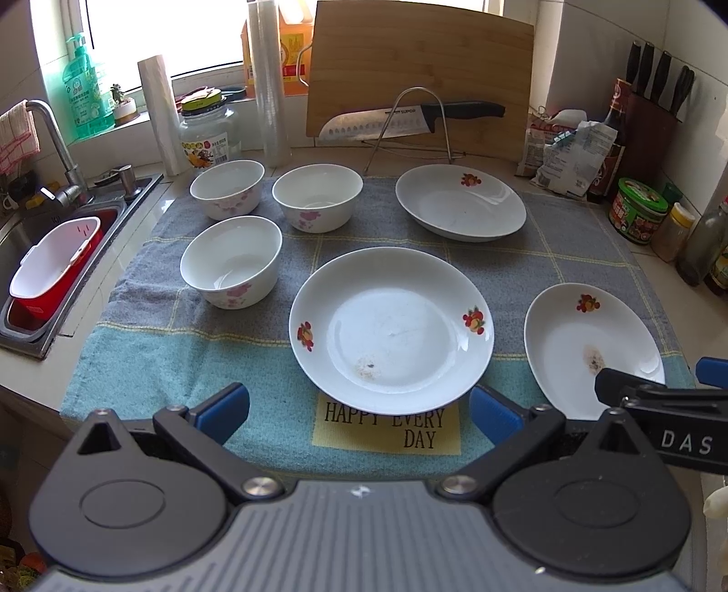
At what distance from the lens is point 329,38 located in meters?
0.41

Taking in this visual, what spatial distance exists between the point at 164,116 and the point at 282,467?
22.72 inches

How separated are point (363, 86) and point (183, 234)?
1.123ft

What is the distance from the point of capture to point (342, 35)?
1.314 feet

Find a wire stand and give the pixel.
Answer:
[446, 131]

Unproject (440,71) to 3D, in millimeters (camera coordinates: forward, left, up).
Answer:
(412, -118, 350)

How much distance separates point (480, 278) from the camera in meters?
0.36

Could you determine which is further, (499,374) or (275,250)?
(275,250)

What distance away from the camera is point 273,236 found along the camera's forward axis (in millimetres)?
328

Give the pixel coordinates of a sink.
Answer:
[27,237]

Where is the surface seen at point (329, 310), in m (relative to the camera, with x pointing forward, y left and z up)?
(0.315, 0.030, -0.006)

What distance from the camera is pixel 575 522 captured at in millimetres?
42

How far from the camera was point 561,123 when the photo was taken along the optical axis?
457 mm

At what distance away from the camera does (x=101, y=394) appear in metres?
0.26

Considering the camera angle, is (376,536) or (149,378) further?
(149,378)

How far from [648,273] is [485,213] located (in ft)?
0.94

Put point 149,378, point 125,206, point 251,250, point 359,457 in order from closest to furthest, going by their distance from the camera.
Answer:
point 359,457, point 149,378, point 251,250, point 125,206

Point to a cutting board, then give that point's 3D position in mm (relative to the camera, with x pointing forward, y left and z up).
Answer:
(419, 68), at (415, -86, 353)

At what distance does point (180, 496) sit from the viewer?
0.166 feet

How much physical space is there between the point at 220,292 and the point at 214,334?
48 millimetres
